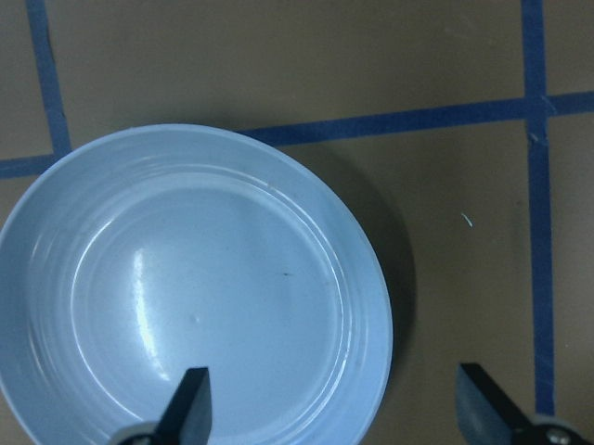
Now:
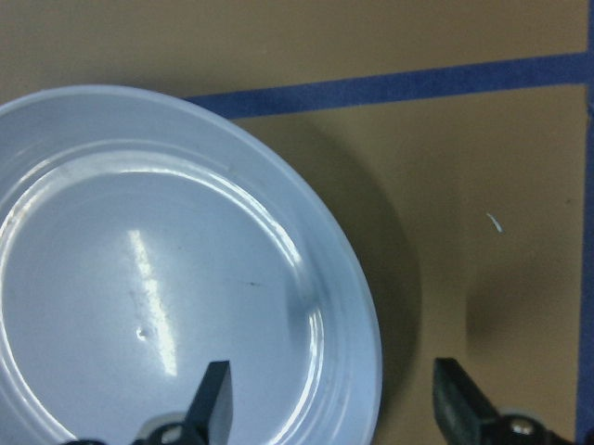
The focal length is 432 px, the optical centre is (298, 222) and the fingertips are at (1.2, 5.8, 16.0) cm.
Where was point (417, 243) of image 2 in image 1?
[411, 237]
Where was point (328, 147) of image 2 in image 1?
[342, 168]
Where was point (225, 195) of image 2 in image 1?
[264, 205]
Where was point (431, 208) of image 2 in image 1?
[420, 210]
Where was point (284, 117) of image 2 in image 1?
[309, 145]
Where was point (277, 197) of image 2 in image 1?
[307, 205]
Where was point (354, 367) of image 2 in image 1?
[369, 335]
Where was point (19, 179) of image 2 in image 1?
[94, 198]
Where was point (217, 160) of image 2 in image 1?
[259, 178]
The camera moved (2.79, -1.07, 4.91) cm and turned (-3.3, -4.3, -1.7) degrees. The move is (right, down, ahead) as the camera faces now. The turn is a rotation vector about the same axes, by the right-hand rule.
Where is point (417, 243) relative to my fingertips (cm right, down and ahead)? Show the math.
In image 1: (411, 237)
Lens distortion: small
Corrected for the turn = (411, 237) rotated by (3.3, 4.3, 1.7) degrees = (446, 216)
Parallax in x = 446 − 417 = 29 px
Pixels from centre = 446 − 298 = 148 px
Depth = (focal length × move right − pixels from centre × move ahead) / parallax = (432 × 2.79 − 148 × 4.91) / 29 = (1205.28 − 726.68) / 29 = 478.6 / 29 = 16.5 cm
Right of the camera = (x − centre x) × depth / focal length = (417 − 298) × 16.5 / 432 = 4.5 cm
Down from the camera = (y − centre y) × depth / focal length = (243 − 222) × 16.5 / 432 = 0.8 cm
From the fingertips = (right, down, depth) − fingertips = (4.5, 0.8, 16.5) − (1.2, 5.8, 16.0) = (3.3, -5.0, 0.5) cm
Between the fingers? no
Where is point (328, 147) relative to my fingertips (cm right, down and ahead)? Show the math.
In image 1: (342, 168)
Lens distortion: small
Corrected for the turn = (342, 168) rotated by (3.3, 4.3, 1.7) degrees = (378, 144)
Parallax in x = 378 − 328 = 50 px
Pixels from centre = 378 − 298 = 80 px
Depth = (focal length × move right − pixels from centre × move ahead) / parallax = (432 × 2.79 − 80 × 4.91) / 50 = (1205.28 − 392.8) / 50 = 812.48 / 50 = 16.2 cm
Right of the camera = (x − centre x) × depth / focal length = (328 − 298) × 16.2 / 432 = 1.1 cm
Down from the camera = (y − centre y) × depth / focal length = (147 − 222) × 16.2 / 432 = -2.8 cm
From the fingertips = (right, down, depth) − fingertips = (1.1, -2.8, 16.2) − (1.2, 5.8, 16.0) = (-0.1, -8.6, 0.2) cm
Between the fingers? no
